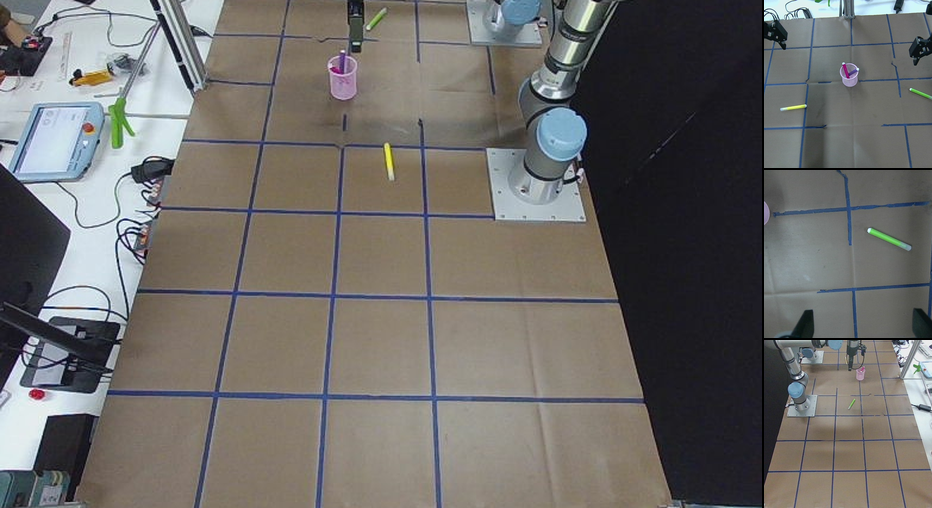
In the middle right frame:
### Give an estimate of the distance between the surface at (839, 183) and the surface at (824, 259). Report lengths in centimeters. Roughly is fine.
Approximately 21 centimeters.

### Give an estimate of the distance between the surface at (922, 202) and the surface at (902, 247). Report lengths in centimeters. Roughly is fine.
Approximately 13 centimeters.

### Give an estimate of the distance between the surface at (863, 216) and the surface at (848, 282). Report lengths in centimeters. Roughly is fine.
Approximately 20 centimeters.

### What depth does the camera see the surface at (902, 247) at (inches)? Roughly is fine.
Looks like 18 inches.

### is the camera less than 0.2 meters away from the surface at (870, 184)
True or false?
False

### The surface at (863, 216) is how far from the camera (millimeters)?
Looks like 446 millimeters.

